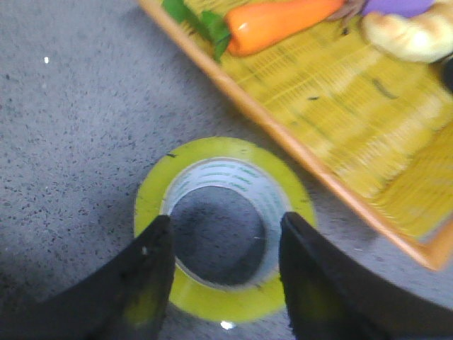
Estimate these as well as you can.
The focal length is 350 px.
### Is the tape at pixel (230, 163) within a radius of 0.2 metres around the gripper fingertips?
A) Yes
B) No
A)

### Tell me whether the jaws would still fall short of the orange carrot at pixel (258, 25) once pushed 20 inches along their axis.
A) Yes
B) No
B)

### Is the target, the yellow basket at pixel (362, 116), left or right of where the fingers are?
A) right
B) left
A)

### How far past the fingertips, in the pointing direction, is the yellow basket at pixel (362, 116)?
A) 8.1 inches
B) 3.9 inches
A)

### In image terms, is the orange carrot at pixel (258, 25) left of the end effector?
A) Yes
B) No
B)

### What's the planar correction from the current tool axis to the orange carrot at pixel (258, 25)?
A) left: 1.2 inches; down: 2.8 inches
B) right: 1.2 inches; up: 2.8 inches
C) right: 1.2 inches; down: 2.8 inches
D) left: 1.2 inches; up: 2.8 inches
B)

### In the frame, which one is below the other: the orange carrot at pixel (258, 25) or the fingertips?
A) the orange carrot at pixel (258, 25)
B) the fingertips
B)

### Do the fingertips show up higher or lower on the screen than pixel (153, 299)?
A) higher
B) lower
A)

